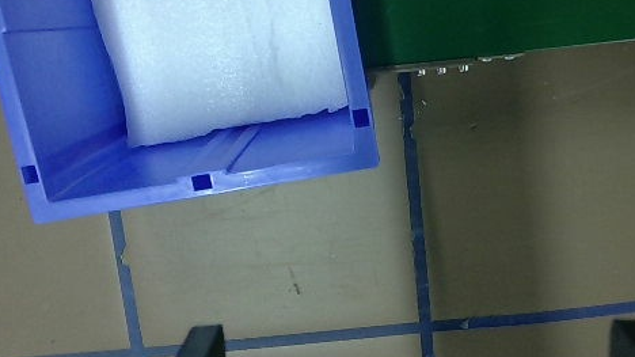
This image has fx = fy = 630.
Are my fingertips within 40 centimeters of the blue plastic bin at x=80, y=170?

yes

